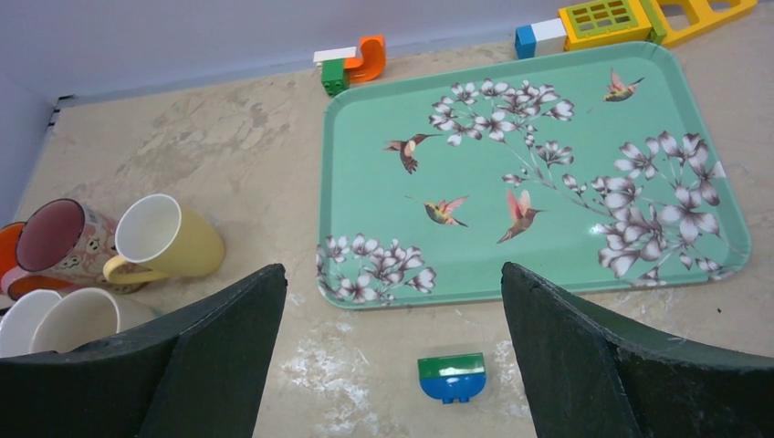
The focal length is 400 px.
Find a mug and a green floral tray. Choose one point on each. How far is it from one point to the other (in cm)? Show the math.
Mug: pixel (189, 245), depth ≈ 44.3 cm
Green floral tray: pixel (536, 163), depth ≈ 47.0 cm
Difference across the image ≈ 41.0 cm
Depth difference = 47.0 - 44.3 = 2.7 cm
Total distance = √(difference across the image² + depth difference²) = √(41.0² + 2.7²) = 41.1 cm
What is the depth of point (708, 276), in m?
0.377
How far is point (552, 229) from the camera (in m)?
0.437
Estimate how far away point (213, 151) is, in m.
0.587
